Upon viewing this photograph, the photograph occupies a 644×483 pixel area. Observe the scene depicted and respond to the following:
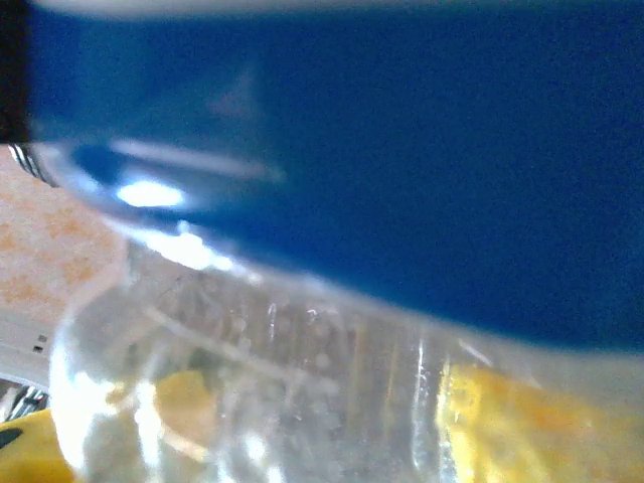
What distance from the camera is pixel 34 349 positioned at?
37.4cm

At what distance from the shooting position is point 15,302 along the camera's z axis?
0.609 meters

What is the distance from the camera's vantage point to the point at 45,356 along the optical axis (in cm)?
38.0
